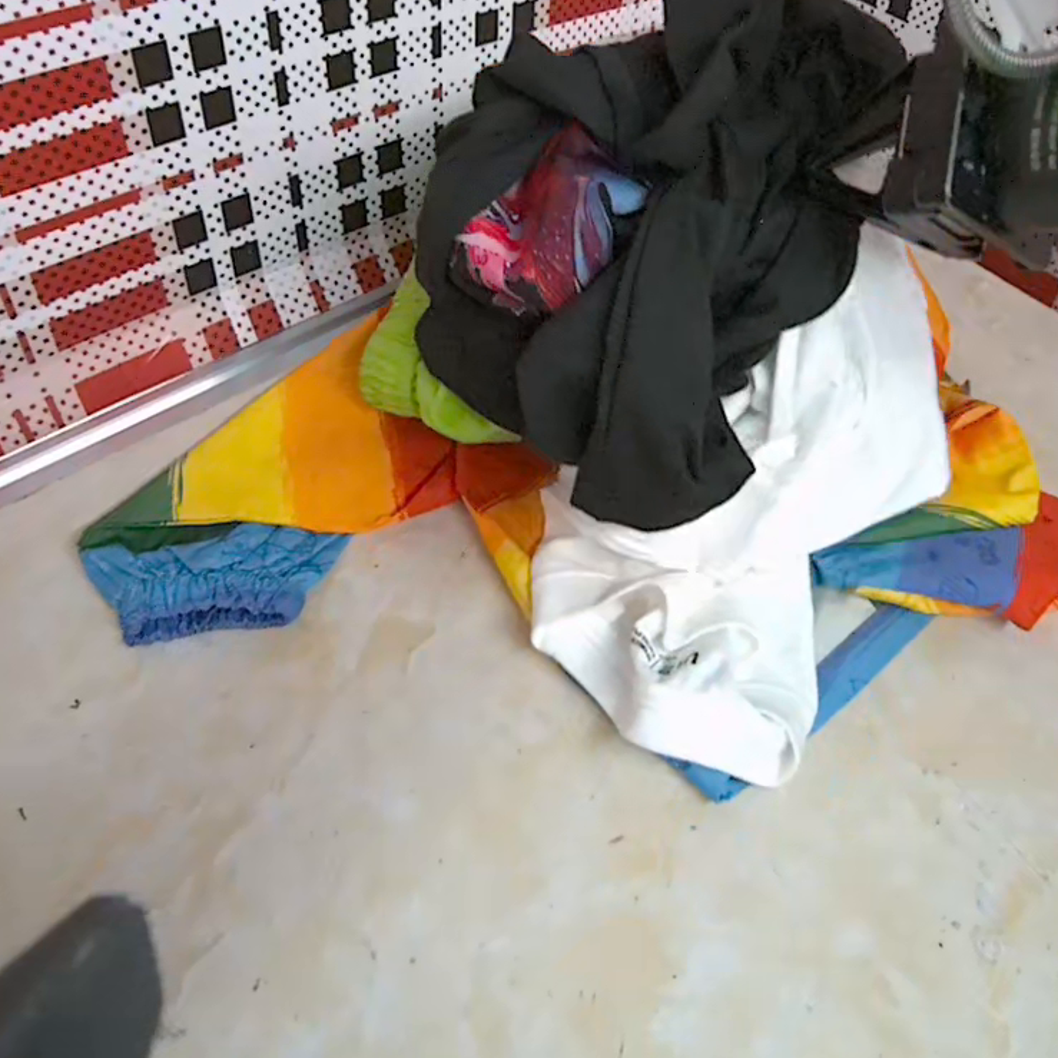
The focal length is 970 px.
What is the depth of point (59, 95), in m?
0.487
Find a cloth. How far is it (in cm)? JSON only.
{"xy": [733, 103], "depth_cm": 41.2}
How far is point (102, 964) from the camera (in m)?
0.088
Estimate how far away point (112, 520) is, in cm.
49.3
